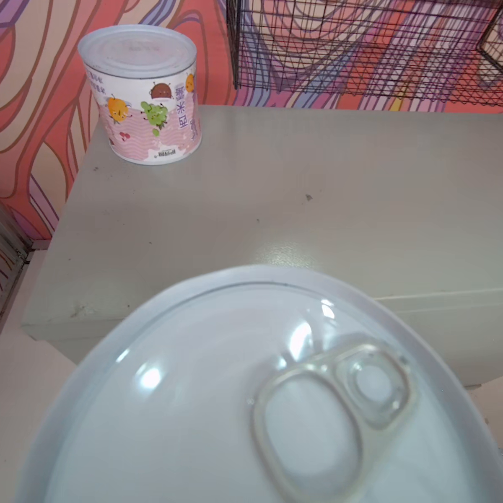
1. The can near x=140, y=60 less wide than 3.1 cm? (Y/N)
N
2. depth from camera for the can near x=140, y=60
roughly 18.5 cm
